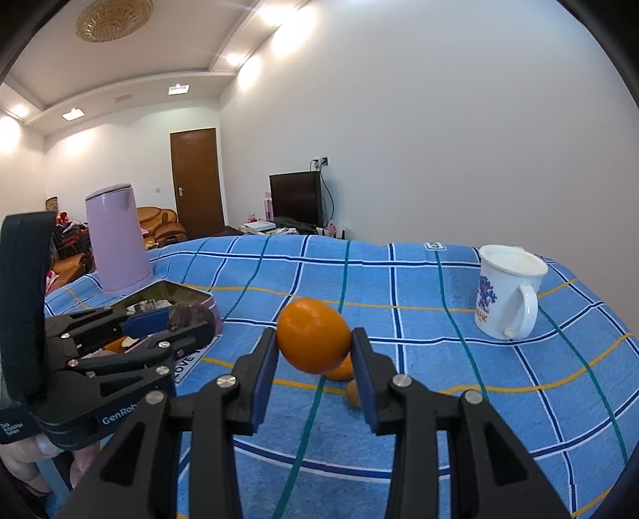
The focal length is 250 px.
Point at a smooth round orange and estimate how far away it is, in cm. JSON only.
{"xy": [314, 335], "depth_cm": 10.4}
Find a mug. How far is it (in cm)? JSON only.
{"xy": [511, 274], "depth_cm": 19.8}
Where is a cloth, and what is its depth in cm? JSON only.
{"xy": [411, 294], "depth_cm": 34.1}
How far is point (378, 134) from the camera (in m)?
1.336
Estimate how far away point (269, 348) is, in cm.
10.0
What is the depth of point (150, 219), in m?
3.210
